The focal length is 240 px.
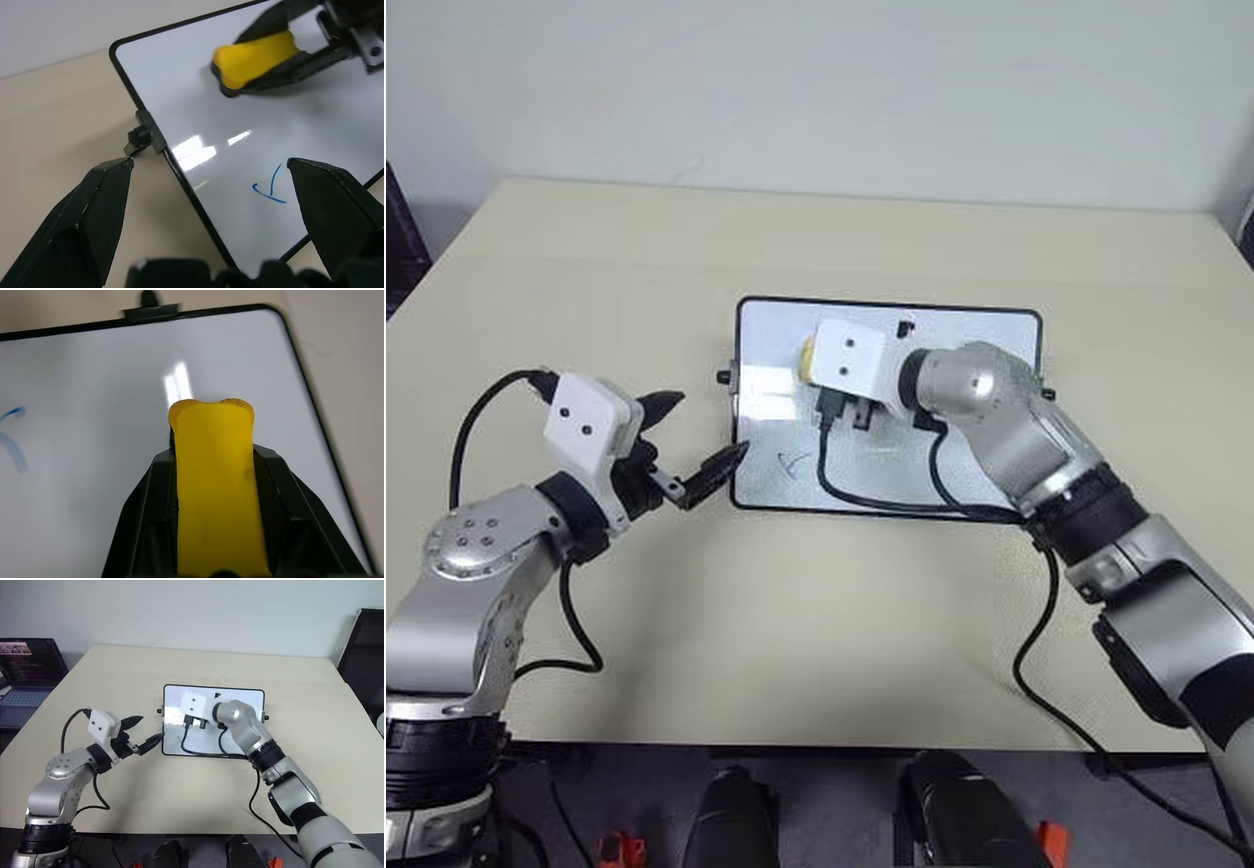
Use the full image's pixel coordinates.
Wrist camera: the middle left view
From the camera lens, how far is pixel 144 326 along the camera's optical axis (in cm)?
12.3

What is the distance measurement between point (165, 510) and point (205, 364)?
0.082 meters

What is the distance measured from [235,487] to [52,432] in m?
0.087

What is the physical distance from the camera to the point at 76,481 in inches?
4.10

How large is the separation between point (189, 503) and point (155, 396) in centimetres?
6.0

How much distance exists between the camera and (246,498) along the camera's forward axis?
0.077 meters

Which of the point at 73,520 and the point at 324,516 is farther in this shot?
the point at 73,520

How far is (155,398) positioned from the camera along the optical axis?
11.7cm

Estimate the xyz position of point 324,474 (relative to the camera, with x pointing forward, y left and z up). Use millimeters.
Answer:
(109, -63, -19)

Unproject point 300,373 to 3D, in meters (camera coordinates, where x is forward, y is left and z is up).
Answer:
(0.128, -0.061, 0.033)

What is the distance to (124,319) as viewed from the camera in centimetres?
12.7

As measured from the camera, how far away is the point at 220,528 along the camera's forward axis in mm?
73

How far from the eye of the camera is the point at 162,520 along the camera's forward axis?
60 millimetres

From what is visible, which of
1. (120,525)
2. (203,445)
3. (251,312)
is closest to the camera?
(120,525)

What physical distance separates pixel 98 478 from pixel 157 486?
1.83 inches

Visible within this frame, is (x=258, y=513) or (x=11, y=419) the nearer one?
(x=258, y=513)

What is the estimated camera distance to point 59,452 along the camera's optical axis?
10.8 centimetres
